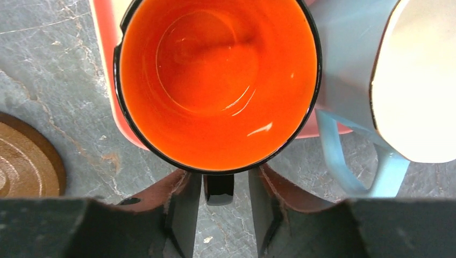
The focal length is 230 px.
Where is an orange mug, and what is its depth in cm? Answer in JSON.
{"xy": [217, 59], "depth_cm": 14.9}
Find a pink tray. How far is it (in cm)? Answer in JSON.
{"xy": [108, 16], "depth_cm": 15.1}
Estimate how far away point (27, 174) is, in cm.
17.1
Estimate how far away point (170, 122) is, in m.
0.122
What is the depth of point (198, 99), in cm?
15.1
